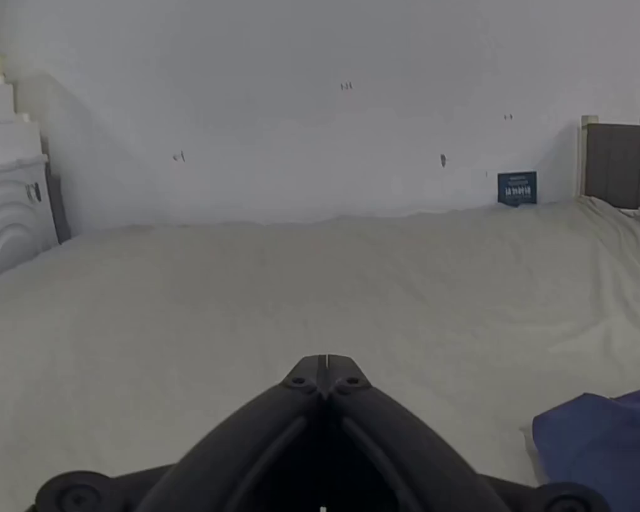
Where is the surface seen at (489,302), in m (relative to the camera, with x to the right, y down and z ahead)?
(0.289, 0.085, 0.567)

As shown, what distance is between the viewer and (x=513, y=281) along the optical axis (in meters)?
0.620

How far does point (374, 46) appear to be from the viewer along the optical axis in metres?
1.074

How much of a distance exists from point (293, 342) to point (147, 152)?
3.521 ft

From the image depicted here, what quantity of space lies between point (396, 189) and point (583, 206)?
675mm

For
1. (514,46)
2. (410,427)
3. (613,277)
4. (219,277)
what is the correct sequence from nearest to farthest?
(410,427) → (613,277) → (219,277) → (514,46)

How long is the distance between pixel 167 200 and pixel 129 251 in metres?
0.383

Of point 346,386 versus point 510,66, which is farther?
point 510,66

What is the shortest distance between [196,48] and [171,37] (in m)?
0.120

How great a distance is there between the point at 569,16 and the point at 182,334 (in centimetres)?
168.8

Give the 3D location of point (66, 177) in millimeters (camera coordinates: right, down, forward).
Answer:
(-1102, -303, 1268)

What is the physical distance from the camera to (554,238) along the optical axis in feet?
2.573

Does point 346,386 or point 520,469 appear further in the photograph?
point 520,469

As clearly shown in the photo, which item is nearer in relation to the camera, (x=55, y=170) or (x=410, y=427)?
(x=410, y=427)

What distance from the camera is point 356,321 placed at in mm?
564

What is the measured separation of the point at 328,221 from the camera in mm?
1150

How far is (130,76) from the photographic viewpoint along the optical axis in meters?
1.128

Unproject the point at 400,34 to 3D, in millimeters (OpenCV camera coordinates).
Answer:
(281, -767, 1054)

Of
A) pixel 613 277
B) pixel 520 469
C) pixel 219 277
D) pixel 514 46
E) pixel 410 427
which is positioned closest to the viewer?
pixel 410 427

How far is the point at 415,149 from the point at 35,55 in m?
1.710

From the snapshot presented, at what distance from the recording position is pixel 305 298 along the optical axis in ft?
2.134

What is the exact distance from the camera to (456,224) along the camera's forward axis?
3.287ft

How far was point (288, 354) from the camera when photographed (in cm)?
49.5
